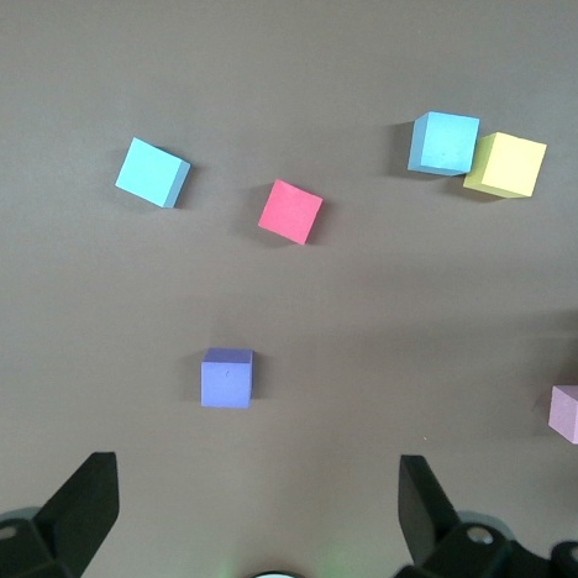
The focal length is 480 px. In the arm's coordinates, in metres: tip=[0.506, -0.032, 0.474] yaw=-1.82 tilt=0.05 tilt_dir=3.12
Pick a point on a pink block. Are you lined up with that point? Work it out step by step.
Pink block: pixel (290, 209)
Where the gripper would land: (276, 298)
Offset right in the image ≈ 0.022 m
Offset up in the image ≈ 0.113 m
Image right, in the arm's axes = (cos(yaw), sin(yaw)) = (cos(-1.82), sin(-1.82)) = (-0.247, -0.969)
Image up, in the arm's axes = (-sin(yaw), cos(yaw)) = (0.969, -0.247)
Move = offset right × image right + offset up × image up = 0.022 × (-0.247, -0.969) + 0.113 × (0.969, -0.247) = (0.104, -0.049) m
Target = tip + move = (0.506, -0.032) + (0.104, -0.049) = (0.610, -0.081) m
Distance to move = √(0.104² + (-0.049)²) = 0.115 m
Lined up (within 0.02 m)? 0.115 ≥ 0.02, so no
